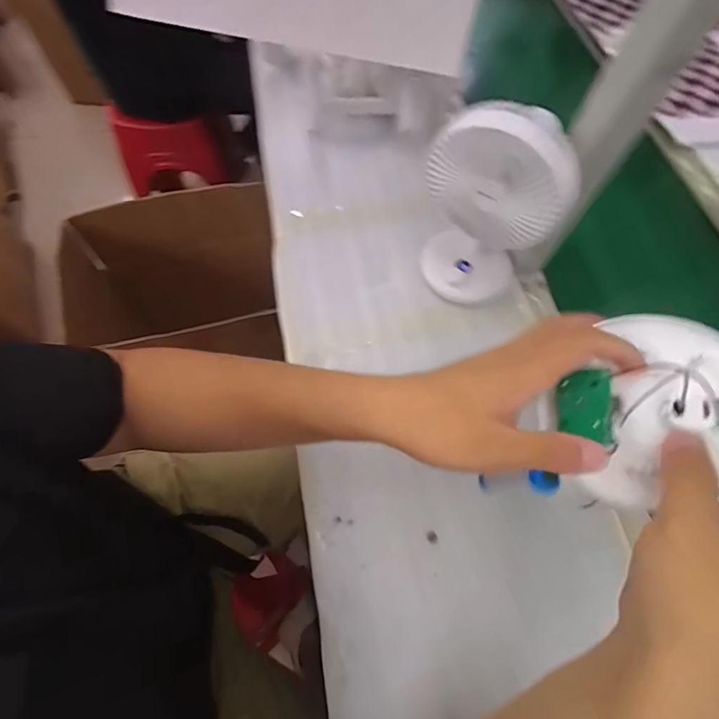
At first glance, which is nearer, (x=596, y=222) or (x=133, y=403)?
(x=133, y=403)

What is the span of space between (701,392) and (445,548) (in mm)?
249

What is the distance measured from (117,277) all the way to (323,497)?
1017 mm

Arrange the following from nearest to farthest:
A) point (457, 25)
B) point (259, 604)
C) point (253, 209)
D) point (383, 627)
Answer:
point (383, 627) < point (457, 25) < point (259, 604) < point (253, 209)

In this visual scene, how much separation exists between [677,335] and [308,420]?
0.22 m

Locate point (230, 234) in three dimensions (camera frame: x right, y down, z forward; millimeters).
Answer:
(-345, -335, 1073)

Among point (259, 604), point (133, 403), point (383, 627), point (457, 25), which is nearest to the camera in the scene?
point (133, 403)

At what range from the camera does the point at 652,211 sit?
64.8 centimetres

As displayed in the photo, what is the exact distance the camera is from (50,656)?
491 mm

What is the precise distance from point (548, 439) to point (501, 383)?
37 millimetres

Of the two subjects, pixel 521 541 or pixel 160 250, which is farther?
pixel 160 250

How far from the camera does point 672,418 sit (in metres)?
0.22

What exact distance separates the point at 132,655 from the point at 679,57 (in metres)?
0.84

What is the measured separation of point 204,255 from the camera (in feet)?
3.67

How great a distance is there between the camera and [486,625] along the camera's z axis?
0.34 m

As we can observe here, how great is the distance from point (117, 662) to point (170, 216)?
88.4 cm

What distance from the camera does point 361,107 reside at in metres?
0.60

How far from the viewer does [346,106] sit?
0.60m

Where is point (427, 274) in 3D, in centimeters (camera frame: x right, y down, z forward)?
(8.5, -10.8, 50.6)

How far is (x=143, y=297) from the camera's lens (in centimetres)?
118.3

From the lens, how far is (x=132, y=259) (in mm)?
1073

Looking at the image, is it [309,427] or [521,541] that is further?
[521,541]

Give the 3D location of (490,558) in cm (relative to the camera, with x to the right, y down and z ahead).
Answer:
(11.9, 18.1, 36.6)
